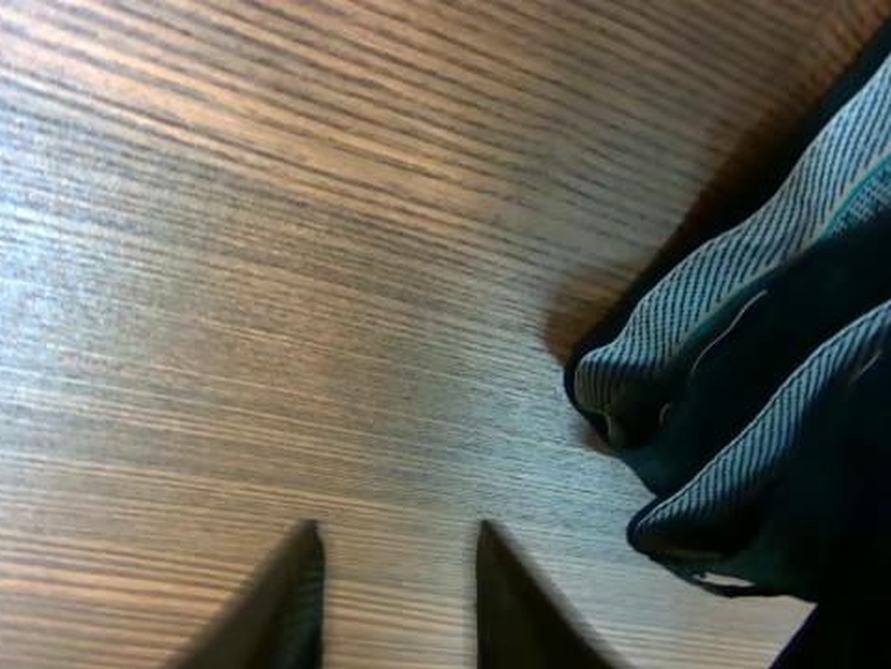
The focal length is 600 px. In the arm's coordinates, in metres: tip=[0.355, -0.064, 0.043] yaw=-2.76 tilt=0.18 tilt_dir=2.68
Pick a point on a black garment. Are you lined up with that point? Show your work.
Black garment: at (849, 372)
Where the gripper would land: (371, 349)
Error right in the picture ≈ 0.114 m
Error up in the picture ≈ -0.006 m
Picture right, in the arm's axes = (cos(yaw), sin(yaw)) = (cos(-2.76), sin(-2.76)) = (-0.928, -0.372)
Picture up, in the arm's axes = (-sin(yaw), cos(yaw)) = (0.372, -0.928)
Move = error right × picture right + error up × picture up = 0.114 × (-0.928, -0.372) + (-0.006) × (0.372, -0.928) = (-0.108, -0.037) m
Target = tip + move = (0.355, -0.064) + (-0.108, -0.037) = (0.247, -0.101) m
Distance to move = √((-0.108)² + (-0.037)²) = 0.114 m
Lined up (within 0.02 m)? 0.114 ≥ 0.02, so no
